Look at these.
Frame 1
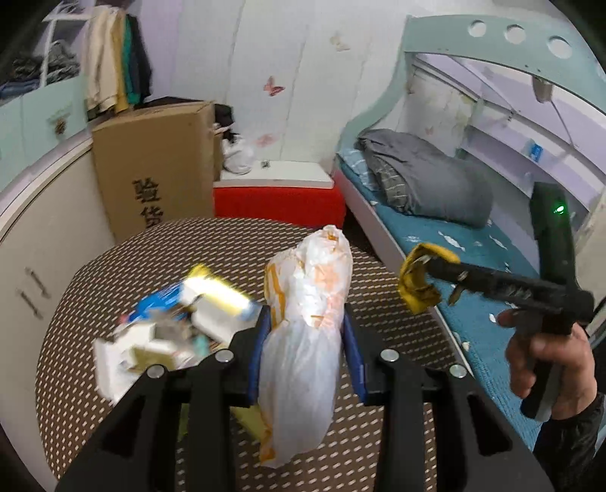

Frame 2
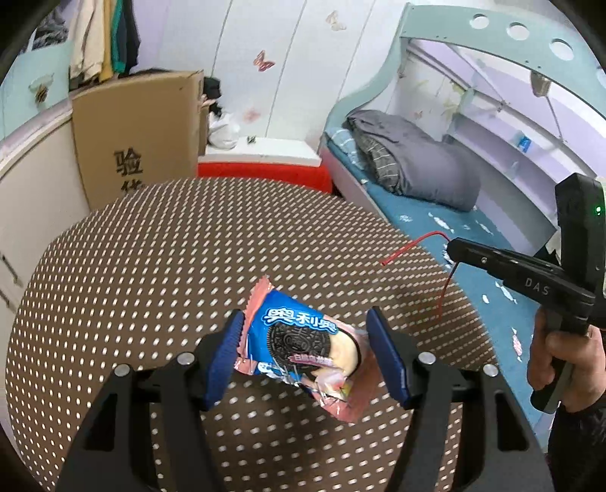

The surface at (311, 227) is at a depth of 0.29 metres.
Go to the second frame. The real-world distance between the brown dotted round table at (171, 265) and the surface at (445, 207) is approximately 1.47 metres.
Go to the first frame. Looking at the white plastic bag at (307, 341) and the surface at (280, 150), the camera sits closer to the white plastic bag at (307, 341).
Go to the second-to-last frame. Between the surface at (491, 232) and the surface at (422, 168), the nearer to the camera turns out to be the surface at (422, 168).
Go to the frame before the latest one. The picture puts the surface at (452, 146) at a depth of 1.58 metres.
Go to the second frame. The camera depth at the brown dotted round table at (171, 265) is 0.19 metres.
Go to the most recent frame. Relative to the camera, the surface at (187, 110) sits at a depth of 0.54 metres.
